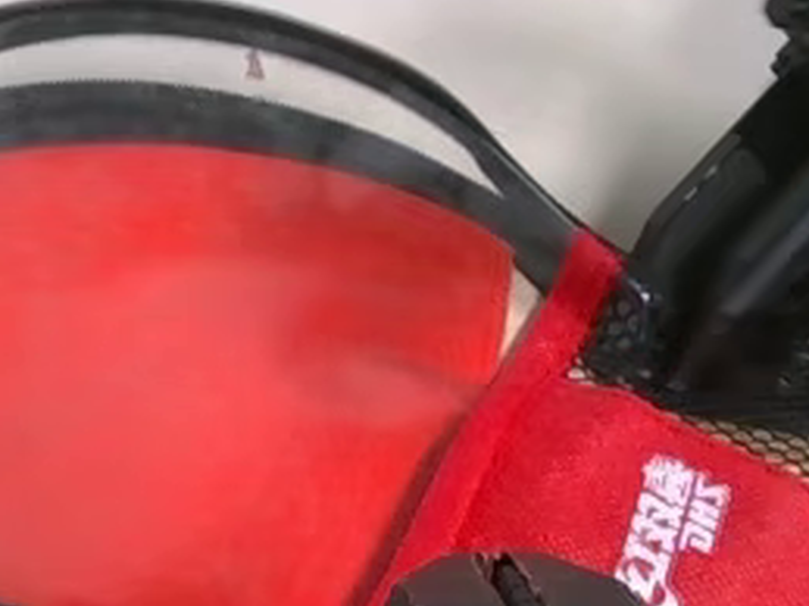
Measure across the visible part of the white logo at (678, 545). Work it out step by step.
Real span: about 1.3 cm
Edges: (630, 529), (707, 555)
Span in the image = sqrt((707 - 630)^2 + (555 - 529)^2) = 81 px
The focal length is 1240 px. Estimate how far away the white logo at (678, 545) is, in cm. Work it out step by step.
Distance from the camera = focal length * real span / span in the image = 1240 * 1.3 / 81 = 19.9 cm
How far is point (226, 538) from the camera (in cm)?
19.1
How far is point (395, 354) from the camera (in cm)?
22.5
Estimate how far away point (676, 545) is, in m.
0.201
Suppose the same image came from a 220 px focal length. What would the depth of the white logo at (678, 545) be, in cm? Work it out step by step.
Distance from the camera = focal length * real span / span in the image = 220 * 1.3 / 81 = 3.5 cm
